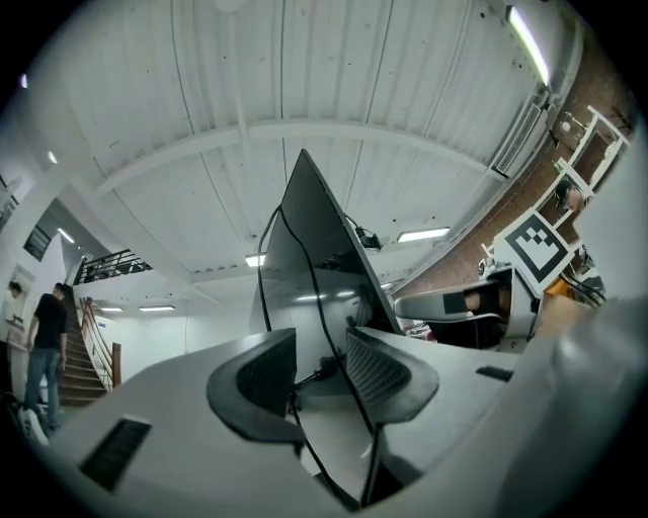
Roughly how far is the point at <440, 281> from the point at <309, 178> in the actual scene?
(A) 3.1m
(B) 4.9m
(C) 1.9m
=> (B)
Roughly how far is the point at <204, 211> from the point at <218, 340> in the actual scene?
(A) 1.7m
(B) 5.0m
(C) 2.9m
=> (C)
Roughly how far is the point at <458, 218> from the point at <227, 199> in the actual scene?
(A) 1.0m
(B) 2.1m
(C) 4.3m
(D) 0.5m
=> (C)
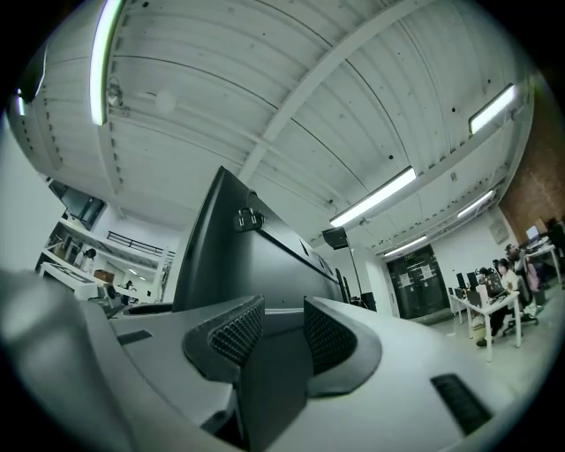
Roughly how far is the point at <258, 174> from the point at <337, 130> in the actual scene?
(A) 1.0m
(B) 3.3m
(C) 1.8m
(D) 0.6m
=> (A)
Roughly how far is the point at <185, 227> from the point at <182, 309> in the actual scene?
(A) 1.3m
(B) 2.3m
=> (B)
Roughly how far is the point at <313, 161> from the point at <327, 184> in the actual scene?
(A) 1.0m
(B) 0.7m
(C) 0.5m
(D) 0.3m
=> (D)
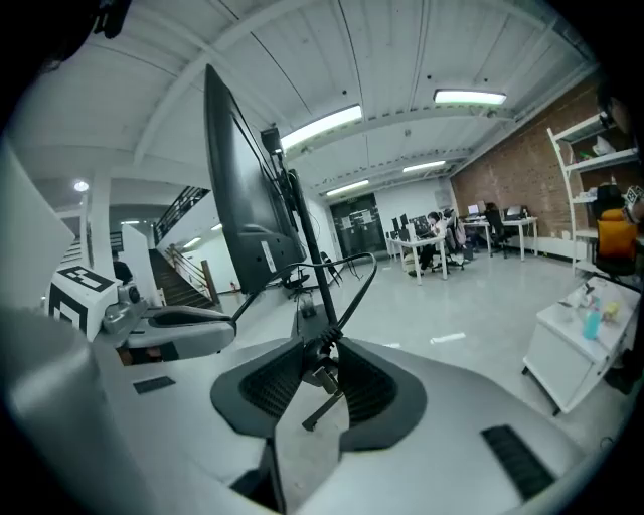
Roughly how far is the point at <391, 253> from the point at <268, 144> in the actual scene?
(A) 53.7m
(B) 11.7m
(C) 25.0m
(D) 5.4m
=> (D)
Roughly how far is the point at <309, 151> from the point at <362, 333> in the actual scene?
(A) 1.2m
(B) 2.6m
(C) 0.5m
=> (B)
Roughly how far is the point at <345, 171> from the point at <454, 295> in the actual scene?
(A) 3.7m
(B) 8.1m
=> (A)
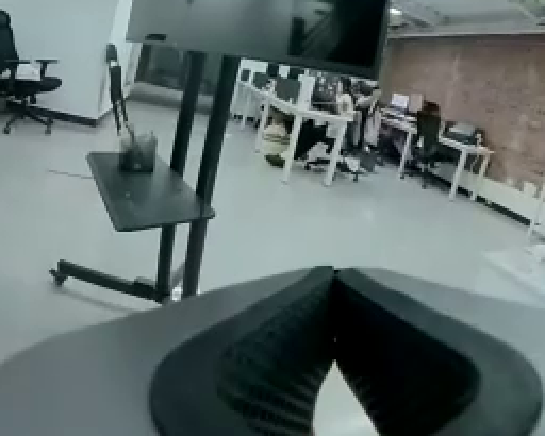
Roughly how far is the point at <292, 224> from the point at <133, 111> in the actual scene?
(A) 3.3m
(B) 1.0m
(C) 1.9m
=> (A)
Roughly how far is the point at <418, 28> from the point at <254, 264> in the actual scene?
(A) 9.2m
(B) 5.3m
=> (B)
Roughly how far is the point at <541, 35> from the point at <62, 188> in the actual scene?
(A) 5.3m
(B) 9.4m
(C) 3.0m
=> (A)
